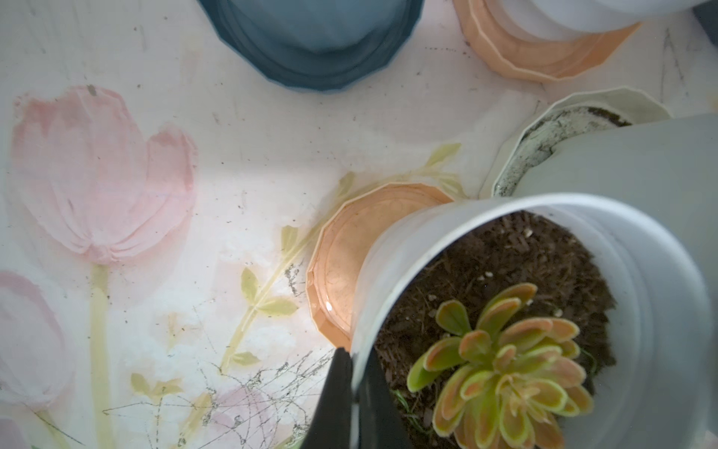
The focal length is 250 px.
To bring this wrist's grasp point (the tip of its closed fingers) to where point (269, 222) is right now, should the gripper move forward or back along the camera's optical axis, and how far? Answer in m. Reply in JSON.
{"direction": "forward", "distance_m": 0.087}

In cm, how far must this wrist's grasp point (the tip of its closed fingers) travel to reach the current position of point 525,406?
5.8

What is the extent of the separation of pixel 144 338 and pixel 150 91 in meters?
0.165

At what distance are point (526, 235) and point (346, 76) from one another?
13.0cm

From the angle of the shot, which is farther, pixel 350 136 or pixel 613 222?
pixel 350 136

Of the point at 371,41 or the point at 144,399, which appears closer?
the point at 371,41

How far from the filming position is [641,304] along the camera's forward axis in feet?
0.306

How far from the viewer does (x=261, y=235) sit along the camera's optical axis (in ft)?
0.603

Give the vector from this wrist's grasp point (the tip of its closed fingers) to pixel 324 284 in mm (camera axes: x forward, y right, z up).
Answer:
(100, -23, 3)

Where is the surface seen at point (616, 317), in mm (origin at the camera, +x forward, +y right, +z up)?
(99, 104, -37)

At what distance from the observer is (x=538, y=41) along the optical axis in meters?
0.161

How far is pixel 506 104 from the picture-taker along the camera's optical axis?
0.184m

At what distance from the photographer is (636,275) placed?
0.090 m

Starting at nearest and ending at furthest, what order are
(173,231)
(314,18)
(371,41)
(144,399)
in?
(314,18) → (371,41) → (173,231) → (144,399)

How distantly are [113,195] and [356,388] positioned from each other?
19.6 centimetres

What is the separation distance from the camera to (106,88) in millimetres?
156

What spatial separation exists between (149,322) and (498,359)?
227 millimetres

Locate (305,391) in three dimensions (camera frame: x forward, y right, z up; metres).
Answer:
(0.213, -0.041, -0.137)

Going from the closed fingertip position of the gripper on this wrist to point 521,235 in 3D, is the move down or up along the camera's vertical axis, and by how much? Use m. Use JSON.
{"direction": "up", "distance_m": 0.044}

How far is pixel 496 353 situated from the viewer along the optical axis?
0.086 metres

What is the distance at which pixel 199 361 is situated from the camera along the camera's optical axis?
19.8cm

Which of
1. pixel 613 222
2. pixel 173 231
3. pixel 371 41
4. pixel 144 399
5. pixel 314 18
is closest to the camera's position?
pixel 613 222

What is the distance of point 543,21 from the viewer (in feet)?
0.441

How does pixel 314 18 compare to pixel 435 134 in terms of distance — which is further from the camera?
pixel 435 134

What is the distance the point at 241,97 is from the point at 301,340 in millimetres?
174

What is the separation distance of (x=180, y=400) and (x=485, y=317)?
0.242 m

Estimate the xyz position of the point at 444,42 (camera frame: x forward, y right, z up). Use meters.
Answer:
(0.172, 0.062, 0.113)
